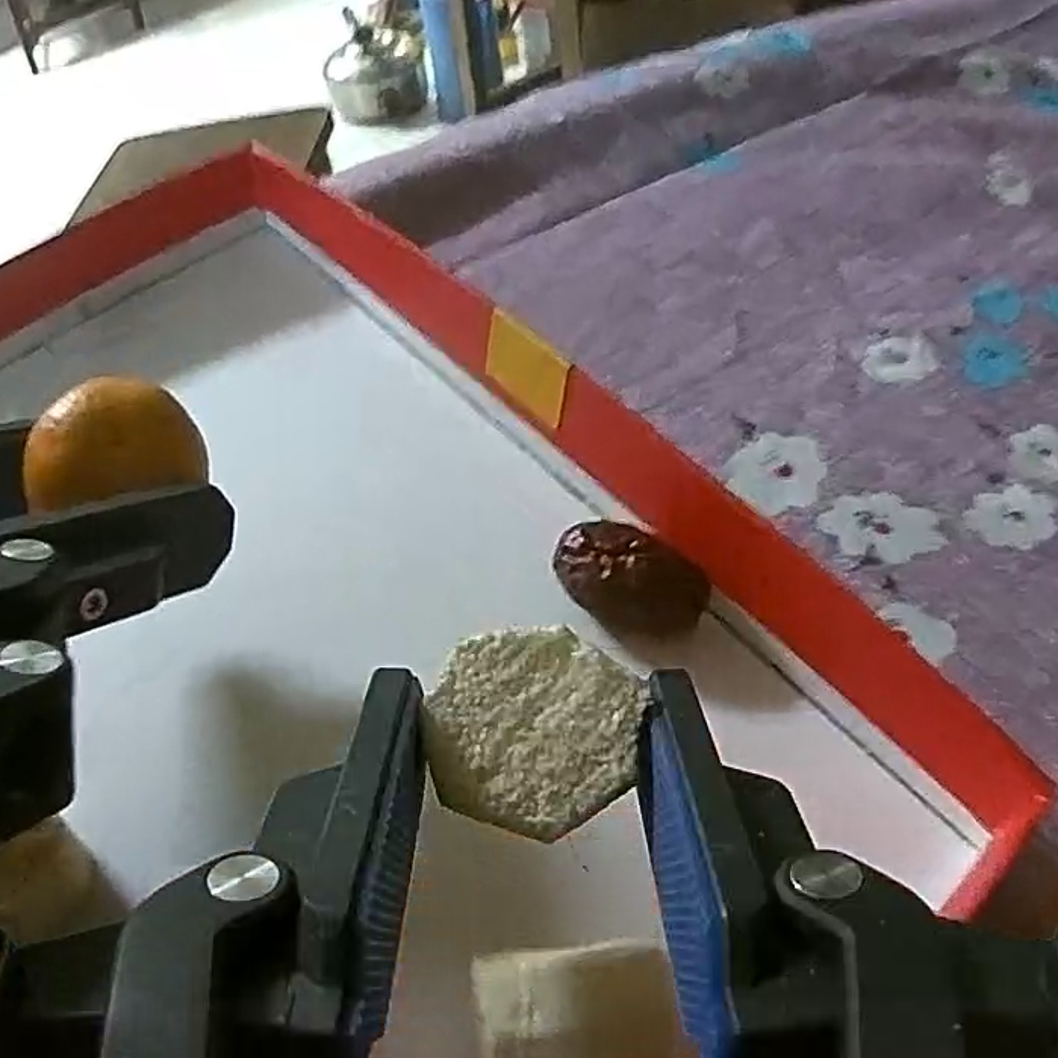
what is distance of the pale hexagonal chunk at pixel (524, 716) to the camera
Estimated at 109 millimetres.
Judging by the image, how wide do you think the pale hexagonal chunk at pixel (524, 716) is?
Around 25 millimetres across.
